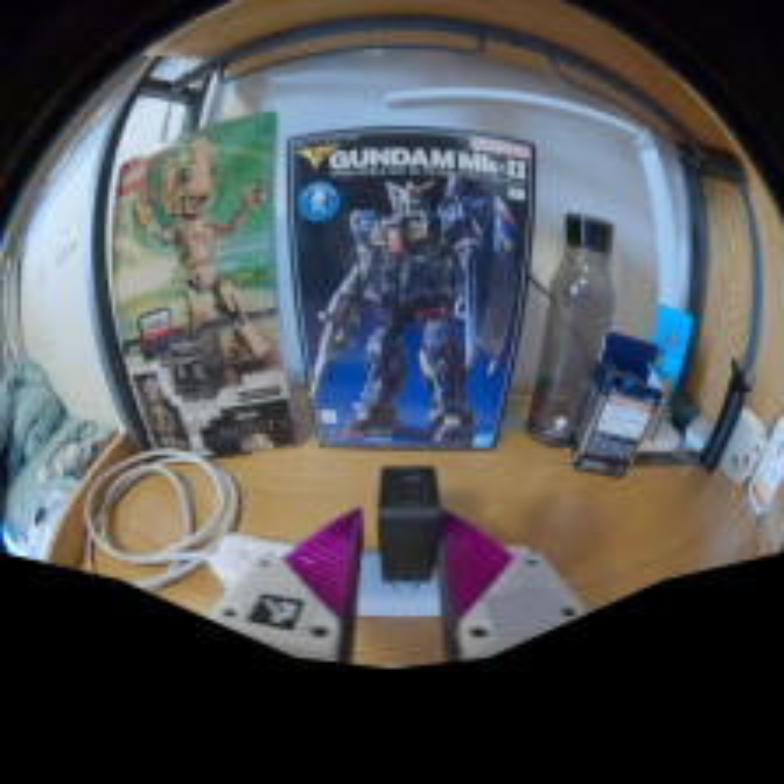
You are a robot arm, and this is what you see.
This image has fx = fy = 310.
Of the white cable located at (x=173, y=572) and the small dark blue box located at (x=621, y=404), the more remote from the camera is the small dark blue box.
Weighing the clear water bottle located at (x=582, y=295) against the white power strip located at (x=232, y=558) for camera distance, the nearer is the white power strip.
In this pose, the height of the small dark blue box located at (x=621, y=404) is 138 millimetres.
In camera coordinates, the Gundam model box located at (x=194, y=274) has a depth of 224 millimetres.
